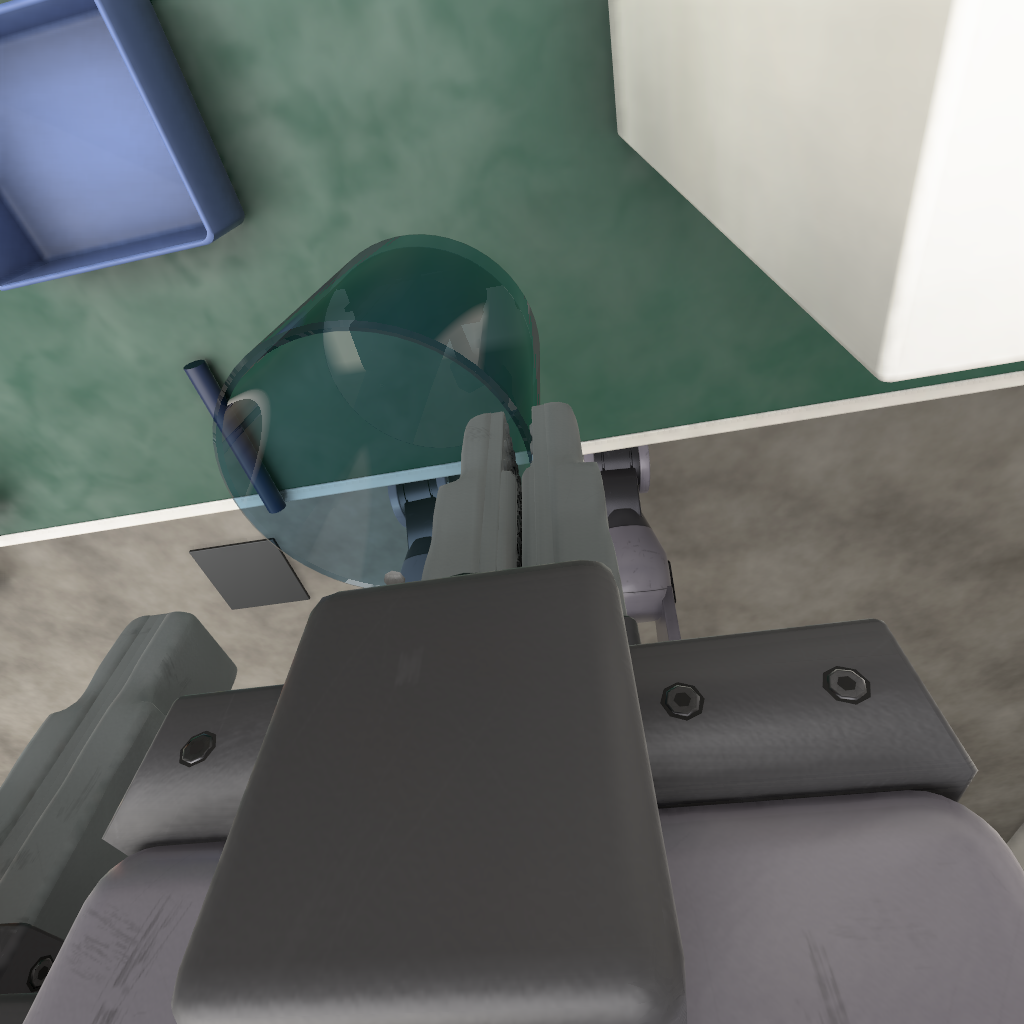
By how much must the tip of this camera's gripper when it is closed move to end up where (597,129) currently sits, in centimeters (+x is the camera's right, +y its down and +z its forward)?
(3.9, -17.9, 13.8)

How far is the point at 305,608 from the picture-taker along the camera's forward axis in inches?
70.94

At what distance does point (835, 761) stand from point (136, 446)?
479 millimetres

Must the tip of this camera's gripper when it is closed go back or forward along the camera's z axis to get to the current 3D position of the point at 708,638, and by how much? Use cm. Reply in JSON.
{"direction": "back", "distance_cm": 8.5}

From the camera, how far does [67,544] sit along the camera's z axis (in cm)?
164.5

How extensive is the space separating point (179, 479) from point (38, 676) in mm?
2234

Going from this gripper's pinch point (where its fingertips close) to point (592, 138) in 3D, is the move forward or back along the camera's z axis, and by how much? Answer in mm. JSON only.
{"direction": "forward", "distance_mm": 140}

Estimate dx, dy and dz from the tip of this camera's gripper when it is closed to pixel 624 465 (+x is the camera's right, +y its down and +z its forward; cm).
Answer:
(16.8, -5.5, 72.5)

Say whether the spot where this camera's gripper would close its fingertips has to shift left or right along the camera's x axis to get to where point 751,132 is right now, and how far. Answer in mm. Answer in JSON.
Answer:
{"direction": "right", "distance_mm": 42}

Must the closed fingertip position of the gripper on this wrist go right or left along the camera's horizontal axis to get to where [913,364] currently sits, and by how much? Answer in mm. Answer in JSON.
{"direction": "right", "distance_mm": 49}

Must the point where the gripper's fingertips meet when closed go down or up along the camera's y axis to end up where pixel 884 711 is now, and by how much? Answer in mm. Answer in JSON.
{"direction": "down", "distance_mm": 37}

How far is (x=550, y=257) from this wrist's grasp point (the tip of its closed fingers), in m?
0.221

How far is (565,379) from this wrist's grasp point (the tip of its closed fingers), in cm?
23.8

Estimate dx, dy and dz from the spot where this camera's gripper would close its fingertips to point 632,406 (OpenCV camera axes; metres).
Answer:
(0.078, -0.056, 0.237)

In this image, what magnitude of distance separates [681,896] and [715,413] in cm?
38.1

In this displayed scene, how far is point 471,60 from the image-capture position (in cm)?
27.8

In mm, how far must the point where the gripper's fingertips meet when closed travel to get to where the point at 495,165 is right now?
224

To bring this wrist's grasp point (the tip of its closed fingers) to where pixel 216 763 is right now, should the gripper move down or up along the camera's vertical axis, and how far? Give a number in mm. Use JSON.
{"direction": "down", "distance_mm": 48}

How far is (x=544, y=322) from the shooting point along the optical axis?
359 mm

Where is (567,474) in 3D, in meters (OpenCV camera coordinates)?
(0.012, -0.008, 0.120)
